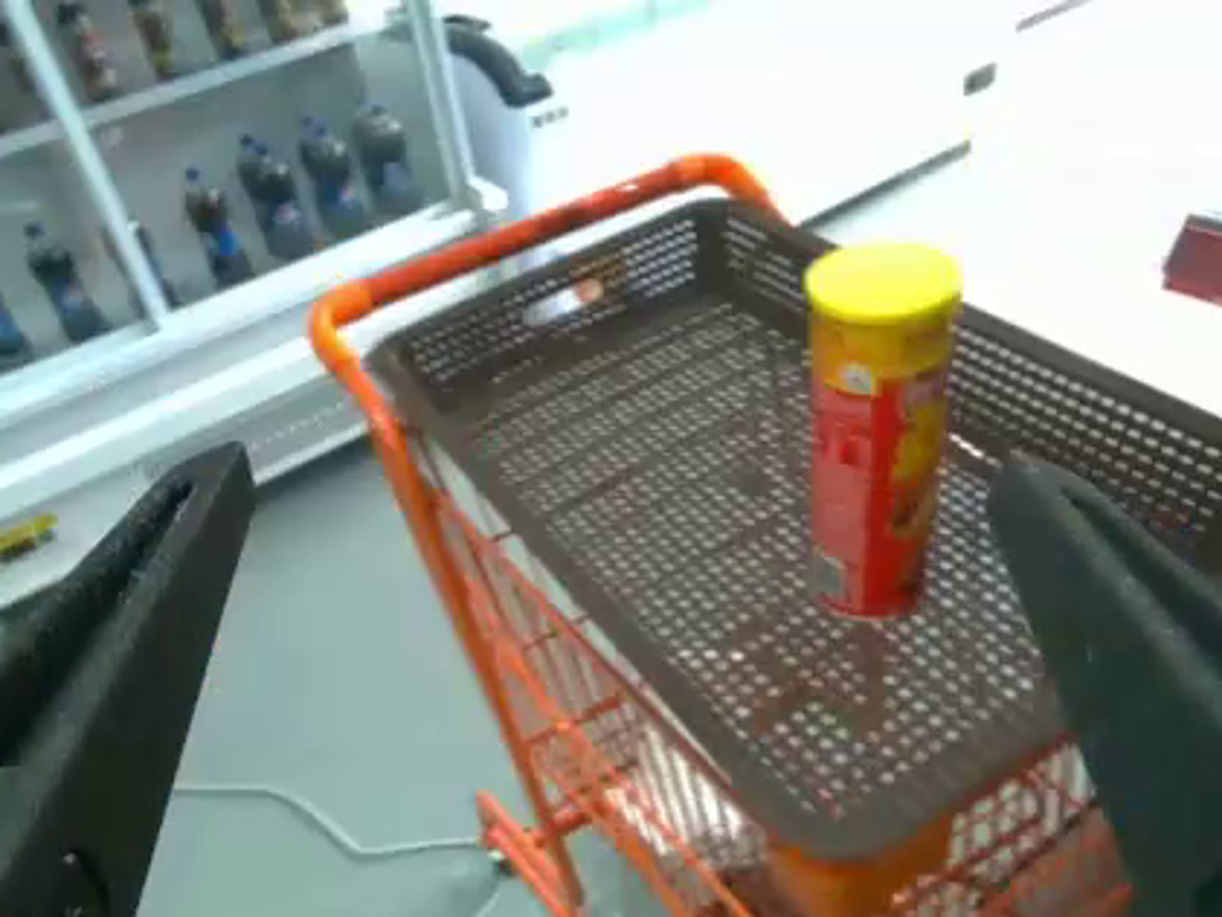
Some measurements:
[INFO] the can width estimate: 2.5 inches
